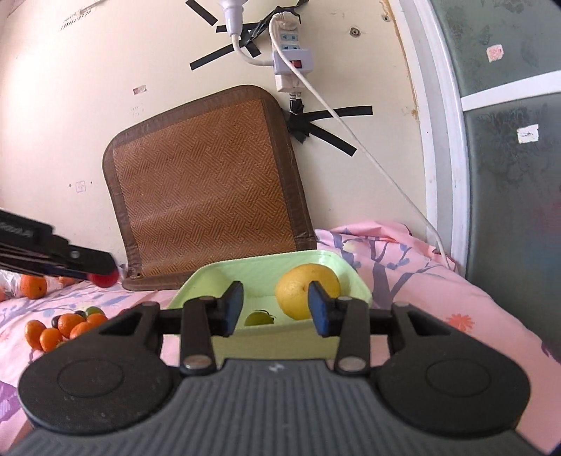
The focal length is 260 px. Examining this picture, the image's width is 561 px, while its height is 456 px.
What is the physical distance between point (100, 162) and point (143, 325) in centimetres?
55.2

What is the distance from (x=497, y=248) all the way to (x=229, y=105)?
503 millimetres

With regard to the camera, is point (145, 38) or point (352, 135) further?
point (145, 38)

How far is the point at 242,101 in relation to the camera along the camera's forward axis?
1.394ft

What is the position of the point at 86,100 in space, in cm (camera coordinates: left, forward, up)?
(43.5, 44.1, 28.9)

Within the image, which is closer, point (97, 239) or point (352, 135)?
point (352, 135)

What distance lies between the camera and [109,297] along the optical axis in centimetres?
37.5

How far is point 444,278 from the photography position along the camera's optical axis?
0.907 ft

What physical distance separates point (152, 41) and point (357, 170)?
50.9 cm

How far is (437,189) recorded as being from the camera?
420mm

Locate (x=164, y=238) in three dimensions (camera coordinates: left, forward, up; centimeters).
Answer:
(21.3, 48.2, -2.6)

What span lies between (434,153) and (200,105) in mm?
442

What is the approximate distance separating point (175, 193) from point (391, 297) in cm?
40.0

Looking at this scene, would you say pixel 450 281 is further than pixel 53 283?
No

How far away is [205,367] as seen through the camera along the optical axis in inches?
2.15

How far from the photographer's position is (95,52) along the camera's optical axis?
1.355 feet

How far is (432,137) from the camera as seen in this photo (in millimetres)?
402

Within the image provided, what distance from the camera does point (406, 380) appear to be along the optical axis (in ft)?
0.15

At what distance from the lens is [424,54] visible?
0.36m

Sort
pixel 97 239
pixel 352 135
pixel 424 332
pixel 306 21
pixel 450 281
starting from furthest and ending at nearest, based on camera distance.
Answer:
pixel 97 239, pixel 306 21, pixel 352 135, pixel 450 281, pixel 424 332

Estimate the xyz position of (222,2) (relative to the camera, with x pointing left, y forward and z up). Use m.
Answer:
(0.086, 0.317, 0.377)

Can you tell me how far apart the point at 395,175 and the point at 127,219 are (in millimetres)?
545

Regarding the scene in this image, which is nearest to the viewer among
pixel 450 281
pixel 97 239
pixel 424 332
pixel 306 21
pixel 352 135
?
pixel 424 332
